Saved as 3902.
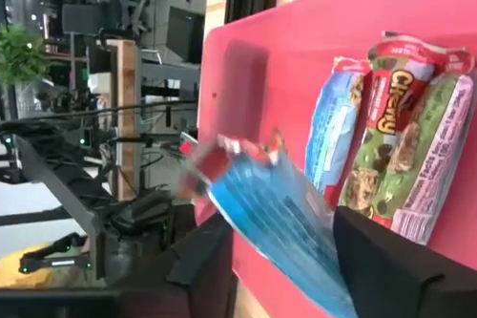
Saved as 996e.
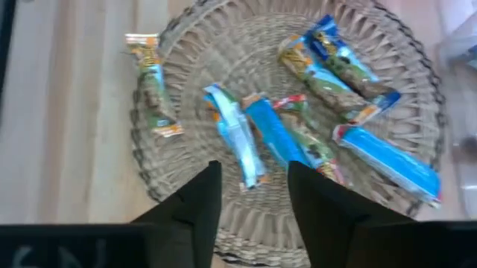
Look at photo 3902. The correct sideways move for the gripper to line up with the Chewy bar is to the right.
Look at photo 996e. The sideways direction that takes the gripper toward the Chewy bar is right.
